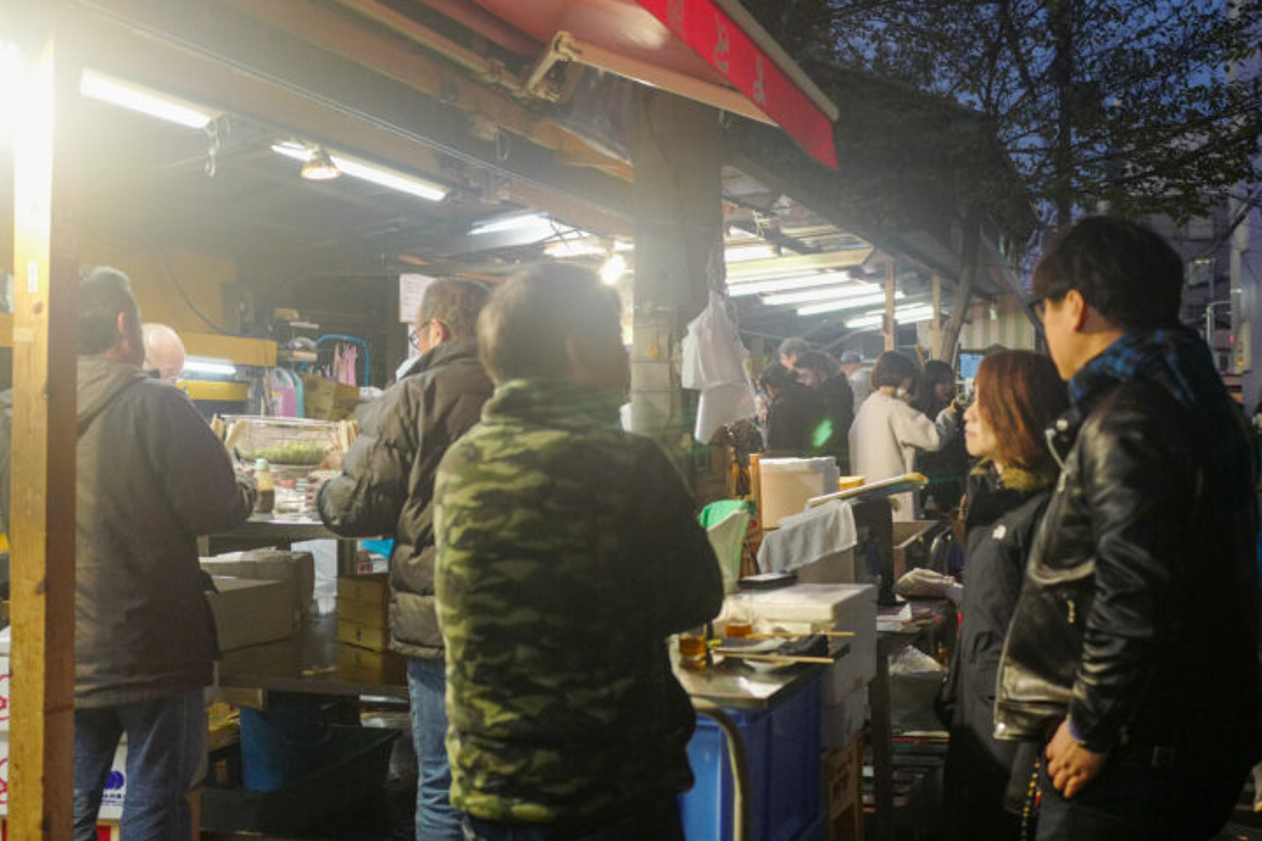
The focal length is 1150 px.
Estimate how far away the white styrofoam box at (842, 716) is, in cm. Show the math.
Edge pixels: (862, 690), (825, 749)
Physical span ≈ 25.3 cm
Span in pixels = sqrt((862 - 825)^2 + (749 - 690)^2) = 70 px
Distance = focal length * physical span / span in pixels = 1150 * 25.3 / 70 = 415.6 cm
